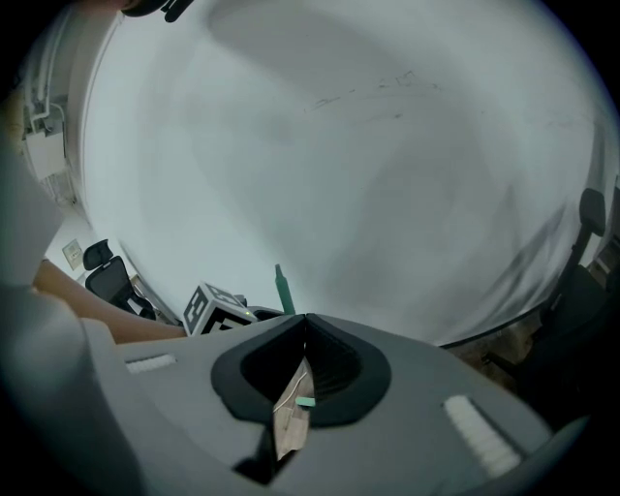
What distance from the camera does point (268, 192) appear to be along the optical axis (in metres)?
0.26

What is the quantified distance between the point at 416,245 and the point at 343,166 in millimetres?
206

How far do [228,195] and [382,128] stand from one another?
0.30 m

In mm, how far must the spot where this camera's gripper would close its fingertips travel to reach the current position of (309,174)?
210

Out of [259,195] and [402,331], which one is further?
[402,331]

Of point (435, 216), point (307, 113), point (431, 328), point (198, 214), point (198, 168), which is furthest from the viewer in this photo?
point (431, 328)

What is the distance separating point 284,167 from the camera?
229 mm

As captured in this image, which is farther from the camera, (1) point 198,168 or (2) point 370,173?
(1) point 198,168

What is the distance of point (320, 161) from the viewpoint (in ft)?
0.70

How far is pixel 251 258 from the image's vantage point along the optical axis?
0.36 m

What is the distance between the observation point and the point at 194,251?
0.40 m

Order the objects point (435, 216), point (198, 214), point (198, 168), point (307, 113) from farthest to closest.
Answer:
point (198, 214) > point (198, 168) > point (435, 216) > point (307, 113)

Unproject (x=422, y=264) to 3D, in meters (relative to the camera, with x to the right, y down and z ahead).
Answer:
(0.247, 0.043, 0.270)

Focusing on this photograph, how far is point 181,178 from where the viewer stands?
0.27 meters

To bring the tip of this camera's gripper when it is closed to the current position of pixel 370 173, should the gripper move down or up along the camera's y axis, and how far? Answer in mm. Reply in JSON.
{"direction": "up", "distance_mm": 166}

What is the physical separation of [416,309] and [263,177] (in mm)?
504

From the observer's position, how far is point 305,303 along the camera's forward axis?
16.25 inches

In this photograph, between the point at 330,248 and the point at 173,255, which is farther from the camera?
the point at 173,255

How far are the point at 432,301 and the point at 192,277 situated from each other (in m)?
0.83

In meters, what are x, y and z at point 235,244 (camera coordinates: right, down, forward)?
(-0.182, -0.002, 0.343)

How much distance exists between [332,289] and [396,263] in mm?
163

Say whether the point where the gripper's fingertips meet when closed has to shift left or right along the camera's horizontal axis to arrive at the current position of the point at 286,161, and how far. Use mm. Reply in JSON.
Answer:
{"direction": "left", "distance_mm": 31}

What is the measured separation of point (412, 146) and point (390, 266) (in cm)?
22.9

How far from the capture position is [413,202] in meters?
0.22

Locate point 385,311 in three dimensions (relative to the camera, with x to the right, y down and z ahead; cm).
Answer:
(21.5, 18.7, 36.7)

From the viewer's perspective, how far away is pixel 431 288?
0.972ft

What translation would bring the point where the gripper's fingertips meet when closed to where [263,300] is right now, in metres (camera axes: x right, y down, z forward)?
(-0.141, 0.129, 0.347)
